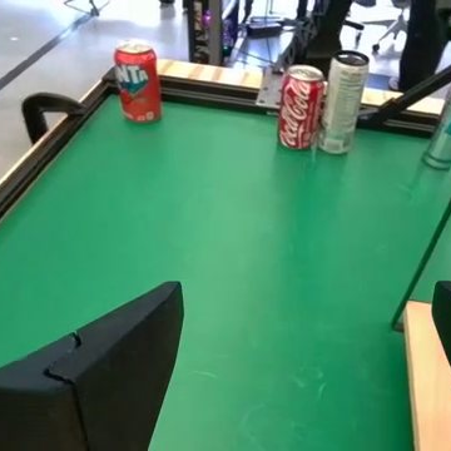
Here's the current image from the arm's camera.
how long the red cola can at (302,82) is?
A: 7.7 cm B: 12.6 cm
B
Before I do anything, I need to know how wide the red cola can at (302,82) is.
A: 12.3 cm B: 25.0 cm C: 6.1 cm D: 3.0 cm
C
